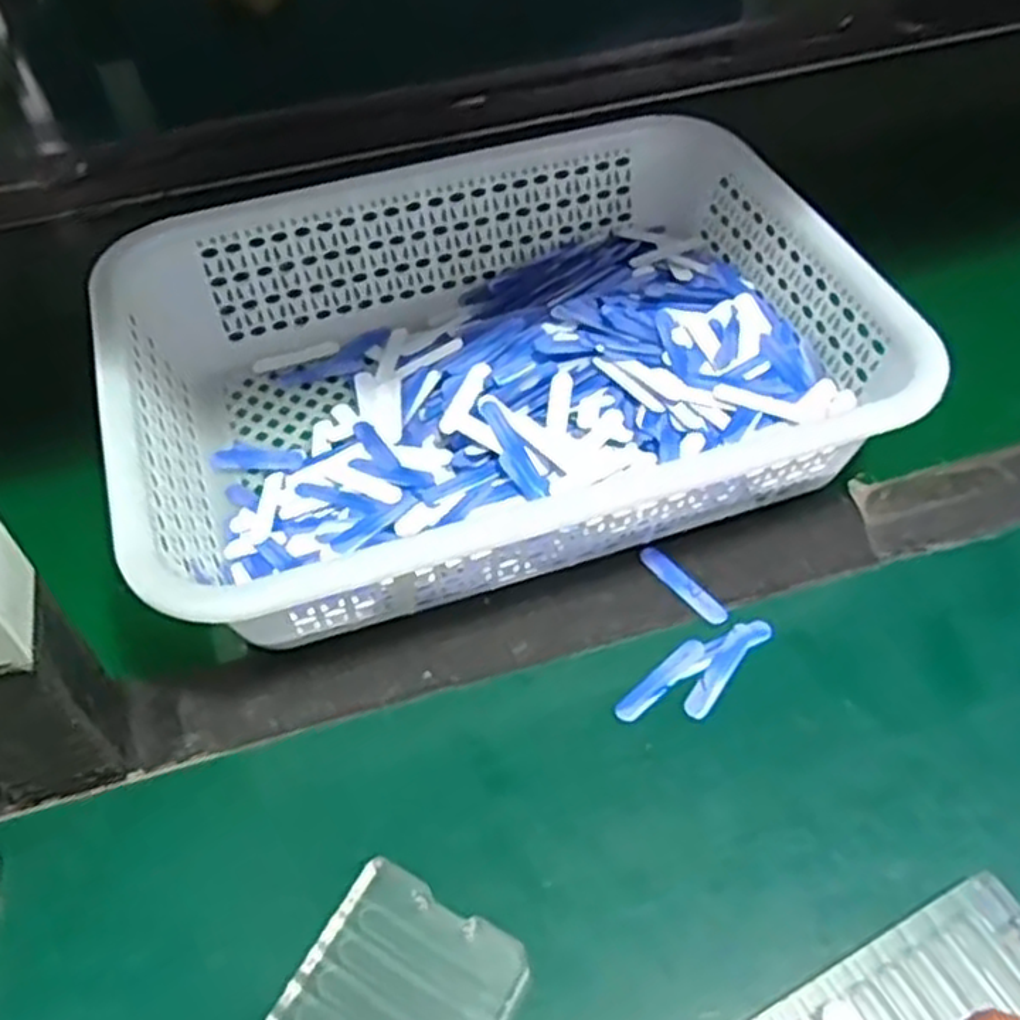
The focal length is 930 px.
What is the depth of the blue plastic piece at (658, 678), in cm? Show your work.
Edges: (615, 717), (705, 647)
Actual size ≈ 4.8 cm
Size in pixels = √((705 − 615)² + (717 − 647)²) = 114 px
Depth = focal length × actual size ÷ size in pixels = 930 × 4.8 ÷ 114 = 39.2 cm
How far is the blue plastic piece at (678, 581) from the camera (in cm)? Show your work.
Edges: (642, 549), (724, 623)
Actual size ≈ 5.0 cm
Size in pixels = √((724 − 642)² + (623 − 549)²) = 110 px
Depth = focal length × actual size ÷ size in pixels = 930 × 5.0 ÷ 110 = 42.3 cm
